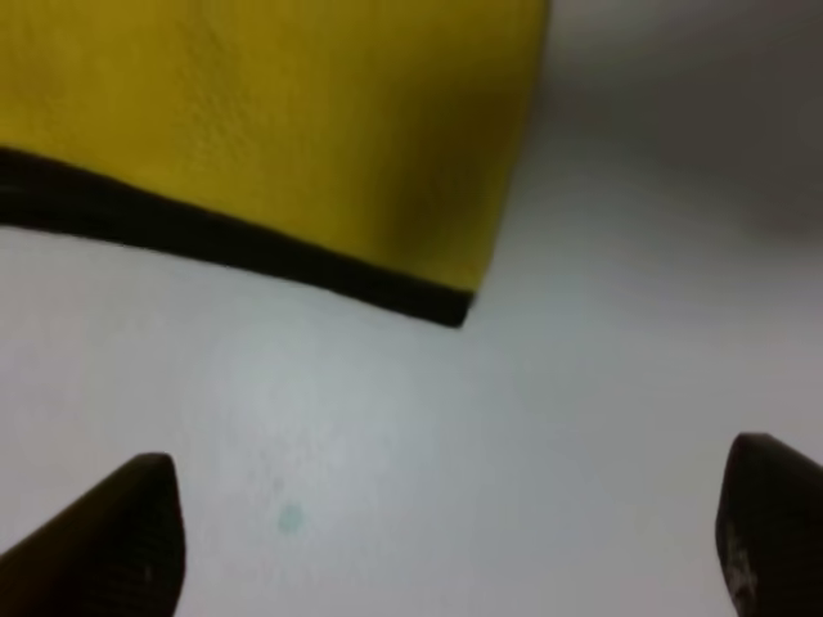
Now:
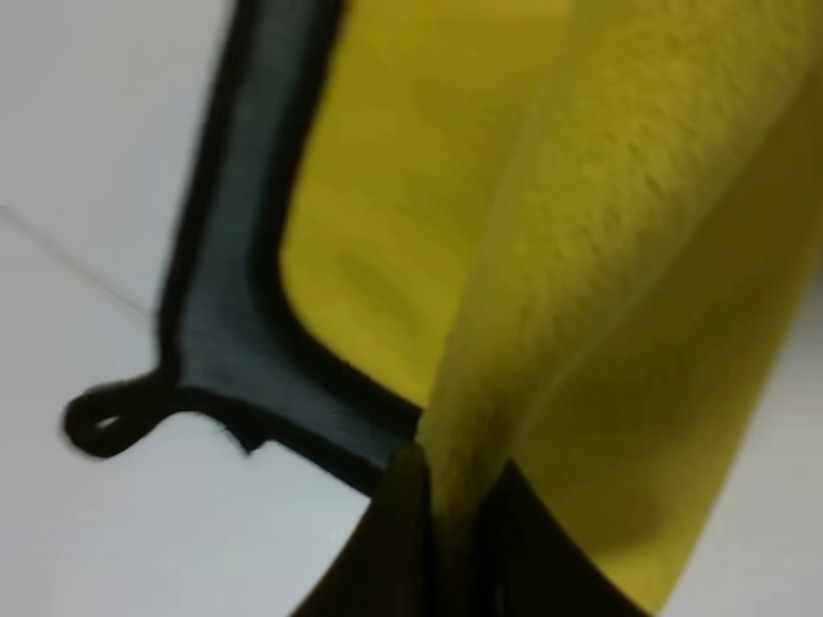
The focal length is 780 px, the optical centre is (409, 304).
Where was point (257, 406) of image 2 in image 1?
out of view
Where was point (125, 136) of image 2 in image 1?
out of view
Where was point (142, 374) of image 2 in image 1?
out of view
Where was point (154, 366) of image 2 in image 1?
out of view
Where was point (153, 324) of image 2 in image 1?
out of view
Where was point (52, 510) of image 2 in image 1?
out of view
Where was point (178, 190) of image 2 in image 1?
out of view
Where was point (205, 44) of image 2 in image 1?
out of view
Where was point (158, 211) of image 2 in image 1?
out of view
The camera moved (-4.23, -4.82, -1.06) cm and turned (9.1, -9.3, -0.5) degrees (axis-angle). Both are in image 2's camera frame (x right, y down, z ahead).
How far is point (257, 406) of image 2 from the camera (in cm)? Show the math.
In image 1: out of view, so can't triangulate
Depth ~ 23.2 cm
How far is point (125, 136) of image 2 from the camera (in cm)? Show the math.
In image 1: out of view, so can't triangulate
Depth ~ 23.8 cm
